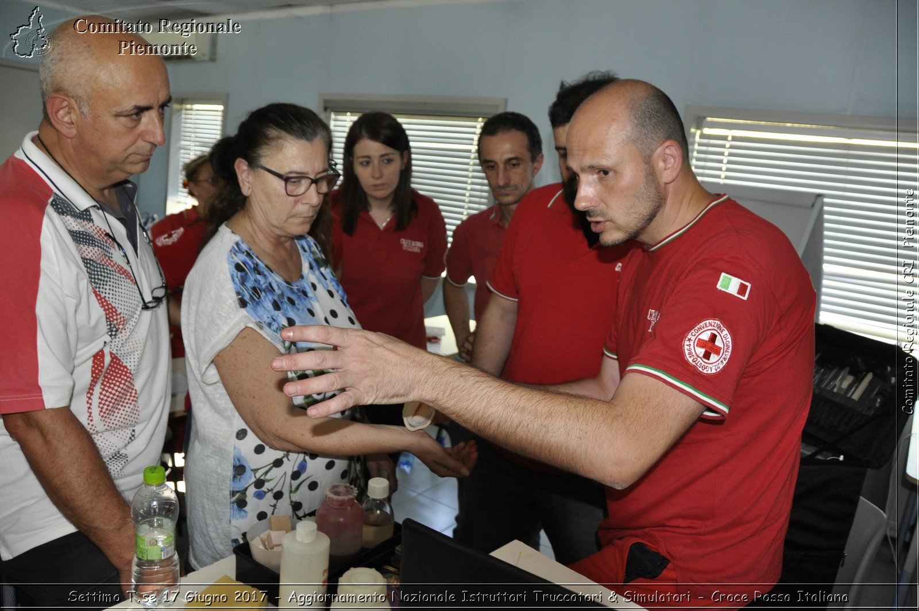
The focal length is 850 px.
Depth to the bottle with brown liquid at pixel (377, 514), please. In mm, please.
1510 mm
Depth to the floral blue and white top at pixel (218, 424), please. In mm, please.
1688 mm
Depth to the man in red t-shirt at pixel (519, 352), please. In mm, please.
2155 mm
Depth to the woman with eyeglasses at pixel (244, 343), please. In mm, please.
1615 mm
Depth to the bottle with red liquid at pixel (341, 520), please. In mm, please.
1456 mm
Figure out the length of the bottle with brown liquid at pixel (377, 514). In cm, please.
11.9 cm
